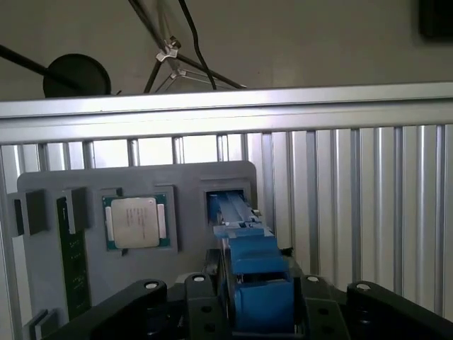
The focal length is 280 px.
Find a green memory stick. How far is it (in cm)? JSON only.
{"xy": [71, 263], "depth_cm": 22.9}
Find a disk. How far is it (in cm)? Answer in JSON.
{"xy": [244, 241], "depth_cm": 12.1}
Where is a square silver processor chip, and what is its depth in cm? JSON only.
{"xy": [135, 222], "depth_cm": 23.2}
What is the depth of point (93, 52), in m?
1.009
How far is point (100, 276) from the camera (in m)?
0.241
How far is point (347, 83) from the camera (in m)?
1.051
